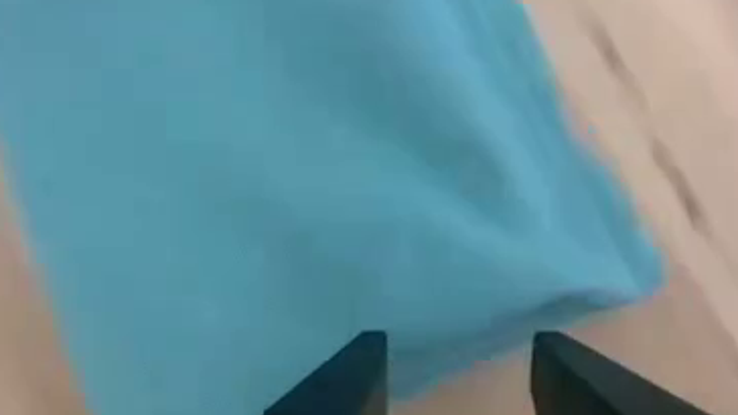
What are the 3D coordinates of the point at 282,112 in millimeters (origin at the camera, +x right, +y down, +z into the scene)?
(-21, -23, 162)

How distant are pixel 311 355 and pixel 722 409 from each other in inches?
3.89

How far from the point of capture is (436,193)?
159 millimetres

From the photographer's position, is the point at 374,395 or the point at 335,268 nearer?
the point at 374,395

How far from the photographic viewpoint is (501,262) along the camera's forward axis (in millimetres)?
154

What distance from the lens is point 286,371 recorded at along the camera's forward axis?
150 mm

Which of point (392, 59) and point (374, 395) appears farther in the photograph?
point (392, 59)

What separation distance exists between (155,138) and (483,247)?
82 millimetres

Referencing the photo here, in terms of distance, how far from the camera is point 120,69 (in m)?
0.162

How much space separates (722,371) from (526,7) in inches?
4.06

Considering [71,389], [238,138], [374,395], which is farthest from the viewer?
[238,138]

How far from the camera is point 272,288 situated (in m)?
0.154

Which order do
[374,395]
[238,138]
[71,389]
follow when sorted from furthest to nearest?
[238,138], [71,389], [374,395]

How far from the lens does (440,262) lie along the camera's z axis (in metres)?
0.154

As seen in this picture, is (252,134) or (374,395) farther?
(252,134)

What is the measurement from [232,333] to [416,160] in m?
0.060

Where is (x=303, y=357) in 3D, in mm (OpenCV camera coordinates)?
(-15, 35, 151)

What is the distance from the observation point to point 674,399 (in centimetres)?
7.5

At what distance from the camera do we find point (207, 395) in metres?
0.147

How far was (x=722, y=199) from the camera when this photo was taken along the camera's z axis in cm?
16.3

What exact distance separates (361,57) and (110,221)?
0.071m

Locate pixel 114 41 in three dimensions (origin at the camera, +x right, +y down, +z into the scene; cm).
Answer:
(-6.1, -4.0, 16.3)

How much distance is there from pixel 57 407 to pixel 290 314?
0.052m
